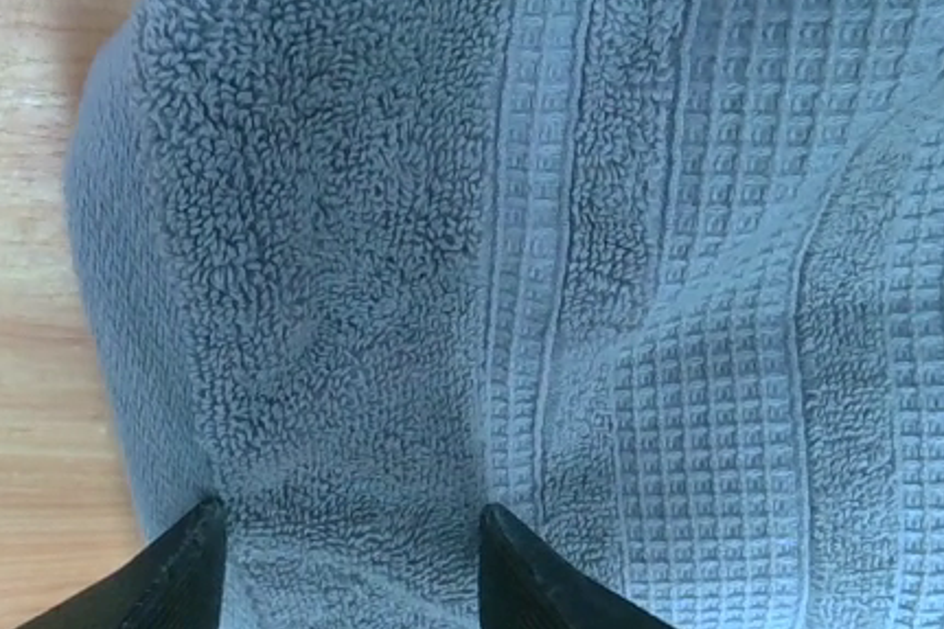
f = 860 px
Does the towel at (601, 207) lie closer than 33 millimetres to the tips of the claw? No.
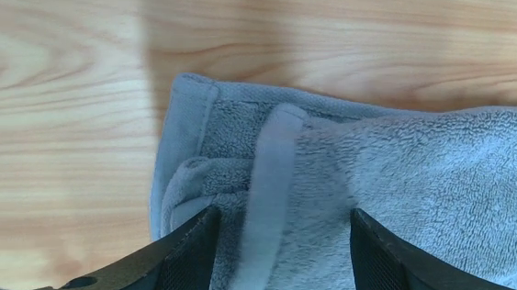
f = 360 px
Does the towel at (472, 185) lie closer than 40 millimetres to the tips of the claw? No.
